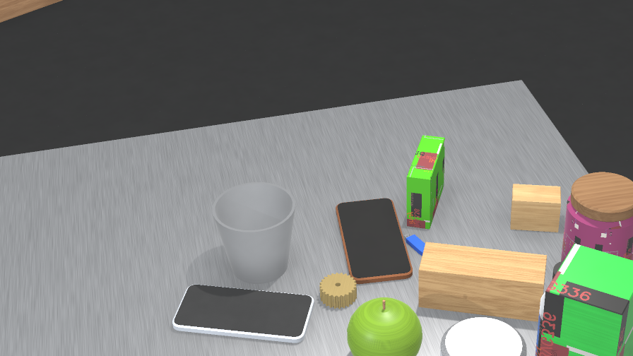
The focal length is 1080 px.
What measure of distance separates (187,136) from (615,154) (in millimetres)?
1462

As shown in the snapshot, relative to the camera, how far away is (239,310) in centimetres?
113.9

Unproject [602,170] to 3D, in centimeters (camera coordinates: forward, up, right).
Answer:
(254.5, 1.7, 67.1)

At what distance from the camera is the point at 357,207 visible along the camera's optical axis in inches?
50.20

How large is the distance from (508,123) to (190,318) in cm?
52.6

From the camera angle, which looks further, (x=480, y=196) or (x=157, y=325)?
(x=480, y=196)

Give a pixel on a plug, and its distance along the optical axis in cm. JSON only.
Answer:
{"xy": [415, 243], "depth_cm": 121.8}

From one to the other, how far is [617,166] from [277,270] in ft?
5.16

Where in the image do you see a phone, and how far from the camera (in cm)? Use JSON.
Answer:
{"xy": [244, 313], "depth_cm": 113.5}

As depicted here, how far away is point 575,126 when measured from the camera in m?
2.71

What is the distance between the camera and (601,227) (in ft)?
3.52

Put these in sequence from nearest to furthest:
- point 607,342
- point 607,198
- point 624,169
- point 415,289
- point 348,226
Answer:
point 607,342
point 607,198
point 415,289
point 348,226
point 624,169

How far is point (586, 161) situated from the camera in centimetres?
257.9

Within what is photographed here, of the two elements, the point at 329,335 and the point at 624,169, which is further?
the point at 624,169

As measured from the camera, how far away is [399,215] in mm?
1272

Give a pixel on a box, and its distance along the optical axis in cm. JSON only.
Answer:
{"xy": [425, 181], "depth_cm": 121.0}

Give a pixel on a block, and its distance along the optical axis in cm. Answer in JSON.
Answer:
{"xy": [482, 281], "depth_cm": 110.0}

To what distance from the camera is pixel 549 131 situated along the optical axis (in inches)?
55.14

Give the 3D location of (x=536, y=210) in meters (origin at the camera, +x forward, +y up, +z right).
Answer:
(1.218, -0.037, 0.247)

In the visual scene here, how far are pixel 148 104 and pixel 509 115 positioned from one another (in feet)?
5.32

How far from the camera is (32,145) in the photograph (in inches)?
108.44
